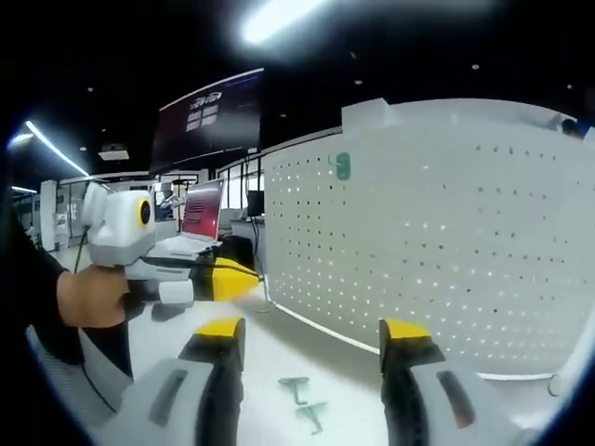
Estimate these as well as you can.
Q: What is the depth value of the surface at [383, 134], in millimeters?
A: 247
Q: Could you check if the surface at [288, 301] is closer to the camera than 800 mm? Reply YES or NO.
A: YES.
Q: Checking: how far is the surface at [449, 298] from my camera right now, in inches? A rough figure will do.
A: 8
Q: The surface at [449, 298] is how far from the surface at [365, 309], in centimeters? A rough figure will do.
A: 14
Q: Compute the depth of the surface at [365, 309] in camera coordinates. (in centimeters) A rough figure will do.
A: 30
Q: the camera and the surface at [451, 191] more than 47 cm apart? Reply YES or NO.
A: NO.
